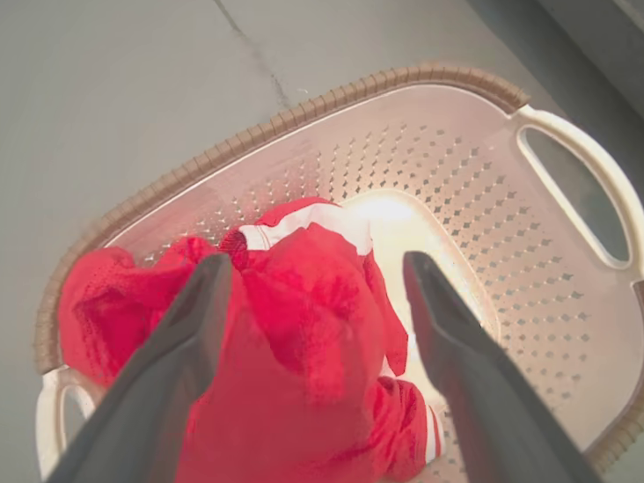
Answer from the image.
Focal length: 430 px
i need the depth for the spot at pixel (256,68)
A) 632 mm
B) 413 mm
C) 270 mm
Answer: B)
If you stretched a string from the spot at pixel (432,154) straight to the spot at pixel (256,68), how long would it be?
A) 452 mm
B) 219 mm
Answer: B)
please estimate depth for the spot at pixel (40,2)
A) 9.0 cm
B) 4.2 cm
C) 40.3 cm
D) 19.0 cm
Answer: C)
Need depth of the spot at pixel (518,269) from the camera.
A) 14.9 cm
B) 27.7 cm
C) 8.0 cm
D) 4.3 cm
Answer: B)
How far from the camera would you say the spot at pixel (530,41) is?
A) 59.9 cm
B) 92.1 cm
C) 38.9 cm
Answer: C)
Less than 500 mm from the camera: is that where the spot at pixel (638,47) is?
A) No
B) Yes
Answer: B)
